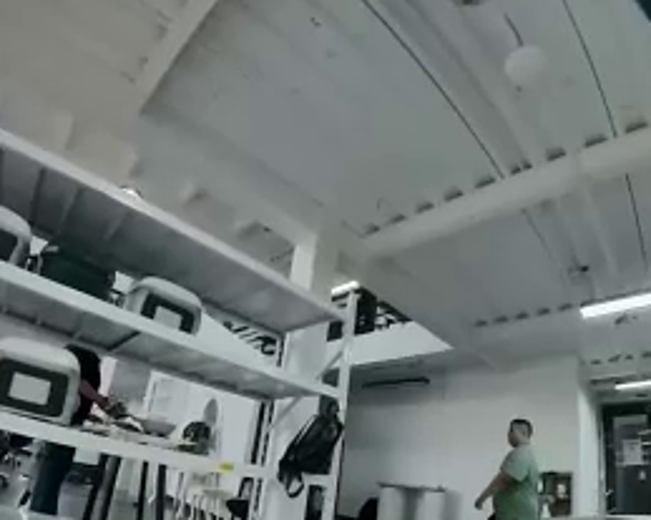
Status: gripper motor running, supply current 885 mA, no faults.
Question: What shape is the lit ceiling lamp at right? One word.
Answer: Rectangular

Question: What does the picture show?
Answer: A tilted view of a workshop-like room with a white shelf rack holding grey and black cases, a hanging black bag, and people in the background.

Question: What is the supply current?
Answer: The supply current is 885 mA.

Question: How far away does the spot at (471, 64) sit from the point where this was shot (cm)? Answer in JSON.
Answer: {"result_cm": 188}

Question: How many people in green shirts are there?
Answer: Just one

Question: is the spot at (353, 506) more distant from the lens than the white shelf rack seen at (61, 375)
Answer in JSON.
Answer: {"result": true}

